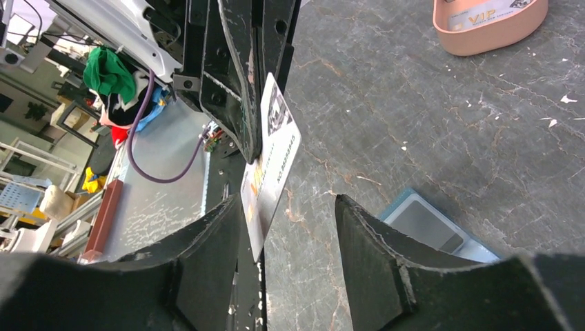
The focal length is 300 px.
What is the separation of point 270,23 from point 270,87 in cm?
5.0

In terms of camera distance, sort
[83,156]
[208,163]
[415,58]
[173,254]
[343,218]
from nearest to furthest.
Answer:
[173,254]
[343,218]
[415,58]
[208,163]
[83,156]

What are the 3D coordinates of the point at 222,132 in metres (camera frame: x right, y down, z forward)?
(-0.132, -0.065, 0.576)

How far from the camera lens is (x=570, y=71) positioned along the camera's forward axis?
270 mm

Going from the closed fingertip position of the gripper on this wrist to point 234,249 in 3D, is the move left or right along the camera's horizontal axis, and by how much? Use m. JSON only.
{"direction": "left", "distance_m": 0.022}

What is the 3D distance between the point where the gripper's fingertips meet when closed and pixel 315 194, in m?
0.236

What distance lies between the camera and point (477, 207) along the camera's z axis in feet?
0.865

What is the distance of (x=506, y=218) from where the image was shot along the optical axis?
24.7 cm

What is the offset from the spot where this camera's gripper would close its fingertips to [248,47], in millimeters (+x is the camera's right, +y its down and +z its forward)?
(-22, -82, 14)

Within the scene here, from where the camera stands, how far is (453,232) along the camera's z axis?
0.255 meters

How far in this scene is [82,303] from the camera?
0.039m

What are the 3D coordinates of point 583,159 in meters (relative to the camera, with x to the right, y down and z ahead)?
(0.232, -0.005, 0.234)

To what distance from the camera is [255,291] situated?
36.6cm

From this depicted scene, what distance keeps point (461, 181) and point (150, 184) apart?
0.629 meters

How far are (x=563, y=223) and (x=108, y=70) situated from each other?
975 millimetres

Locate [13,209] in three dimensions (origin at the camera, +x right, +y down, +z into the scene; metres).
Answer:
(-2.500, 0.391, 2.665)

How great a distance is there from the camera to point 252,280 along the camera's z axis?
0.378 metres

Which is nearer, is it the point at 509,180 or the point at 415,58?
the point at 509,180

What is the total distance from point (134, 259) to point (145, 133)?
0.903 meters

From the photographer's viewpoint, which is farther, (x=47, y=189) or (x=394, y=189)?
(x=47, y=189)

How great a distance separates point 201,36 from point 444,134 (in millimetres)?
257

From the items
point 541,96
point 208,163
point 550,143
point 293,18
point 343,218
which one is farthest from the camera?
point 208,163

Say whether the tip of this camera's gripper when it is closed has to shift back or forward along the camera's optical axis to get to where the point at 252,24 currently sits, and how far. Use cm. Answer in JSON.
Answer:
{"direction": "forward", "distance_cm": 2.0}

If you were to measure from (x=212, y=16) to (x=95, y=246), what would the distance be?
2.191 feet

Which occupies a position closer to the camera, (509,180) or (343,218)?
(343,218)

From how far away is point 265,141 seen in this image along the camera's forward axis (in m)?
0.147

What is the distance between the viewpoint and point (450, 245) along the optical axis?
0.828 ft
